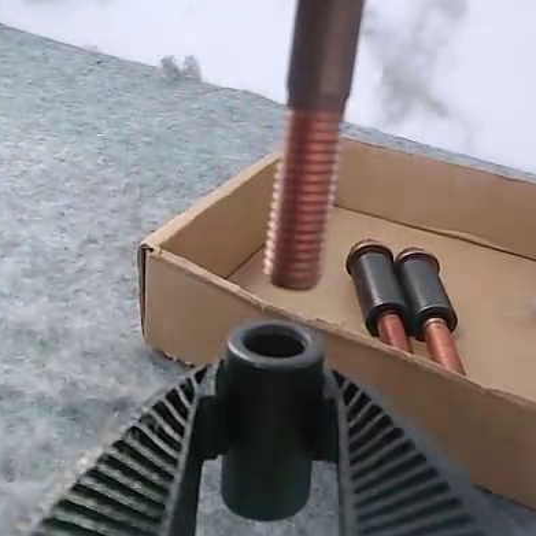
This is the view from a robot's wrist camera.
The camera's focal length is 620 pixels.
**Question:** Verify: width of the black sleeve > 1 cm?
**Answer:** yes

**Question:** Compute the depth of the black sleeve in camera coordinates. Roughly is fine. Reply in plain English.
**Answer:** I'd estimate 11 cm.

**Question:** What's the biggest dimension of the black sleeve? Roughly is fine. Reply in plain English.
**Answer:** Roughly 4 cm.

